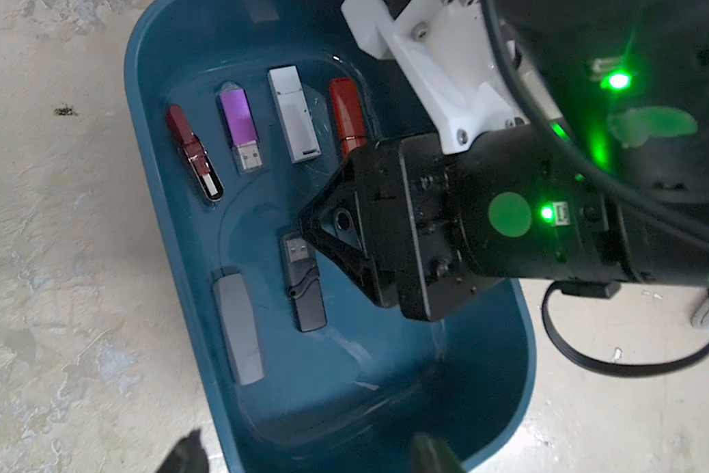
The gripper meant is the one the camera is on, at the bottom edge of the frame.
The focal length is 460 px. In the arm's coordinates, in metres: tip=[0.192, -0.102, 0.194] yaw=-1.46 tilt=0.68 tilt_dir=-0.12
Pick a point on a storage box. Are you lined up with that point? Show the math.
Storage box: pixel (134, 87)
Where the gripper would land if it went straight down: (264, 356)
Offset right in the image ~ -0.064 m
Offset up in the image ~ 0.118 m
Image right, in the arm's axes = (cos(yaw), sin(yaw)) = (cos(-1.46), sin(-1.46)) = (0.111, -0.994)
Image up, in the arm's axes = (-sin(yaw), cos(yaw)) = (0.994, 0.111)
Move = offset right * image right + offset up * image up = -0.064 * (0.111, -0.994) + 0.118 * (0.994, 0.111) = (0.110, 0.077) m
Goal = tip + move = (0.192, -0.102) + (0.110, 0.077) = (0.302, -0.025) m
Length of the move = sqrt(0.110**2 + 0.077**2) = 0.134 m
Lined up (within 0.02 m)? 0.134 >= 0.02, so no
